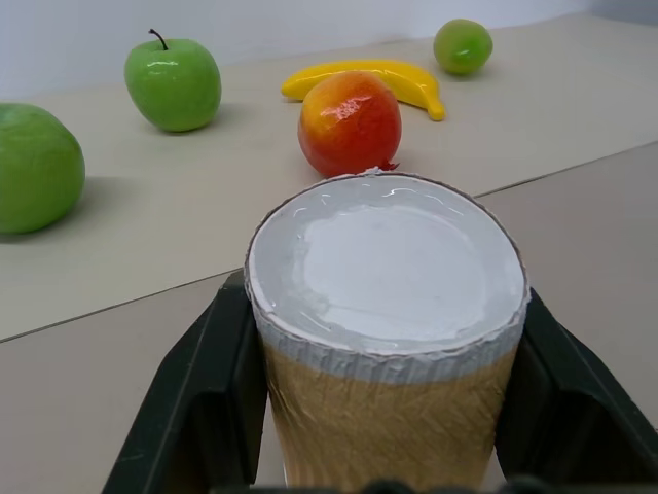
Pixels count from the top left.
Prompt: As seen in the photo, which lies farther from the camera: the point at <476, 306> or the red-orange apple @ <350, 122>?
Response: the red-orange apple @ <350, 122>

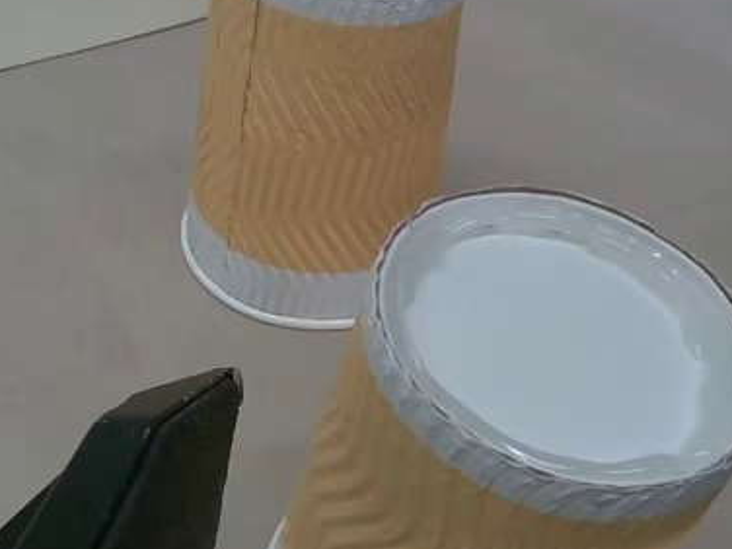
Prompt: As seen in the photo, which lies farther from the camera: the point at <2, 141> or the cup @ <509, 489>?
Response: the point at <2, 141>

